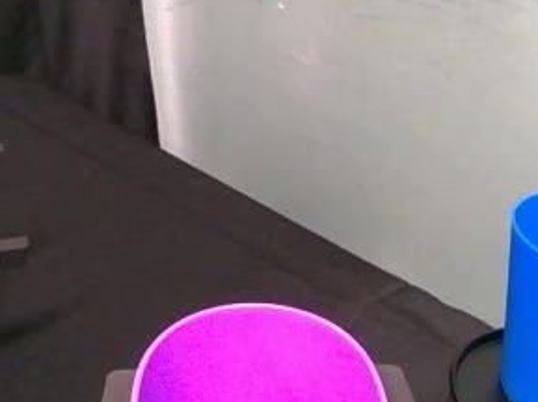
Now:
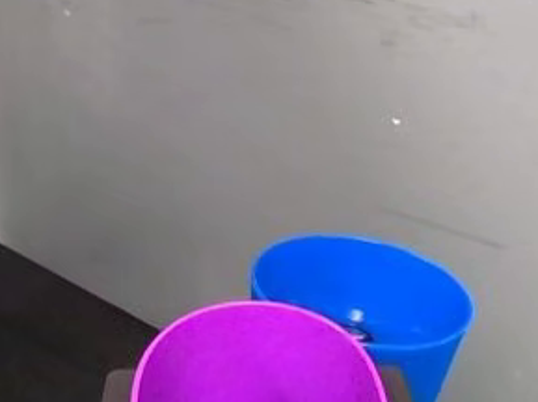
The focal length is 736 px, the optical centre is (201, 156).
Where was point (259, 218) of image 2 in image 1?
[446, 203]
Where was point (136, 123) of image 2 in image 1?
[335, 108]
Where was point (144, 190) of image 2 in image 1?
[334, 170]
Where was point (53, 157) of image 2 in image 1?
[249, 135]
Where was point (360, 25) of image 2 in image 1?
out of view
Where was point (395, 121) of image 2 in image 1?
out of view
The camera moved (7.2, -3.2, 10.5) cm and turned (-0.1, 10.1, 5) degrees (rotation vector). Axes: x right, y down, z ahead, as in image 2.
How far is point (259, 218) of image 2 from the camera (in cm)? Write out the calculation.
Same point in image 1: (446, 203)
Lens distortion: small
Without the rotation = (446, 203) rotated by (0.1, -10.1, -5) degrees = (312, 185)
Disparity in x = 312 - 259 = 53 px
Pixels from centre = 312 - 201 = 111 px
Depth = (focal length * move right - pixels from centre * move ahead) / disparity = (736 * 7.2 - 111 * 10.5) / 53 = (5299.2 - 1165.5) / 53 = 4133.7 / 53 = 78.0 cm
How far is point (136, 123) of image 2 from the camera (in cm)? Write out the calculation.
Same point in image 1: (335, 108)
Lens distortion: small
Without the rotation = (335, 108) rotated by (0.1, -10.1, -5) degrees = (199, 102)
Disparity in x = 199 - 136 = 63 px
Pixels from centre = 199 - 201 = -2 px
Depth = (focal length * move right - pixels from centre * move ahead) / disparity = (736 * 7.2 - (-2) * 10.5) / 63 = (5299.2 - (-21)) / 63 = 5320.2 / 63 = 84.4 cm
